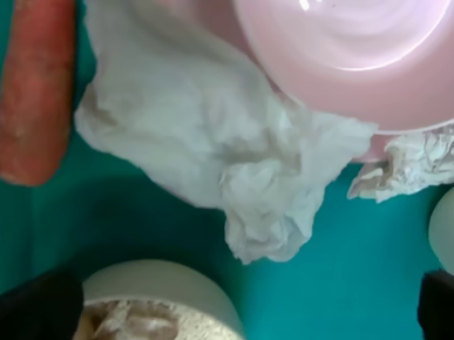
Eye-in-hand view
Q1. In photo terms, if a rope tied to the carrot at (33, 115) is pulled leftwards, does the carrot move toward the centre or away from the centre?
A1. away from the centre

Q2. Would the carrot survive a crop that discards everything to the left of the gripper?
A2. no

